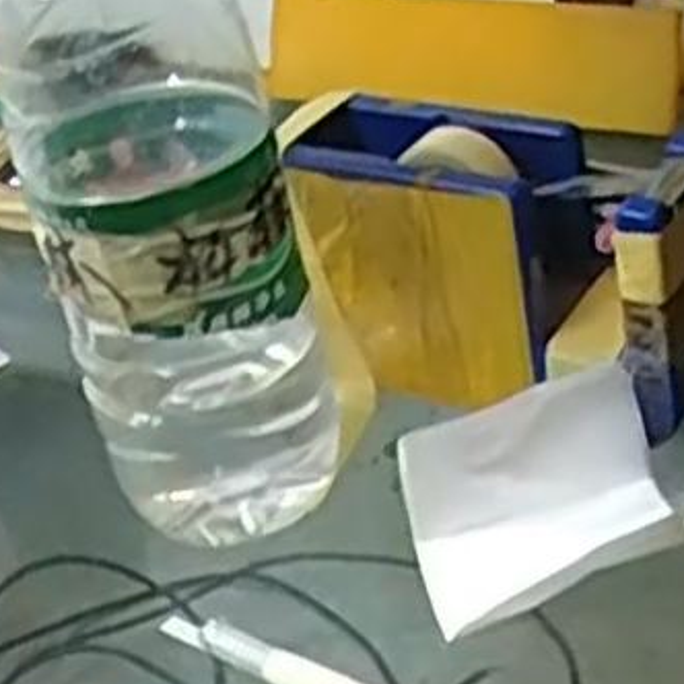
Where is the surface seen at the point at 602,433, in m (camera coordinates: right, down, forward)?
(0.070, 0.025, 0.377)

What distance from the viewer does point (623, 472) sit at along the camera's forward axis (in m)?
0.378

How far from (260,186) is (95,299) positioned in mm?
49

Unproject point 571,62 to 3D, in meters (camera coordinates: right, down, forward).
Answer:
(0.094, -0.115, 0.567)

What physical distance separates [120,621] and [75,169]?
0.263 metres

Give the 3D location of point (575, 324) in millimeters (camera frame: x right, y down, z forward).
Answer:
(67, -5, 401)

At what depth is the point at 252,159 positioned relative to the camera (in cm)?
35.1

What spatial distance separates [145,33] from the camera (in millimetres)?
362

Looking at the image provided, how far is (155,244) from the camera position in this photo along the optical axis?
0.342 meters

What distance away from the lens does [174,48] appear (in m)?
0.362

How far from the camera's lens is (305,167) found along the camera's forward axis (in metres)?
0.409

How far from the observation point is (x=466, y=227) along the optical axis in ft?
1.266

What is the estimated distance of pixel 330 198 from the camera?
16.07 inches

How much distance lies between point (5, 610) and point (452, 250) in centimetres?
33.3

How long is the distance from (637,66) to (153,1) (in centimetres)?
25.9

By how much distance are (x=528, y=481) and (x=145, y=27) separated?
15.5 centimetres

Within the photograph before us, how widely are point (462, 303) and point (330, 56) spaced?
25.6cm

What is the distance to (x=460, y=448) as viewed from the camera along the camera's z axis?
1.222ft
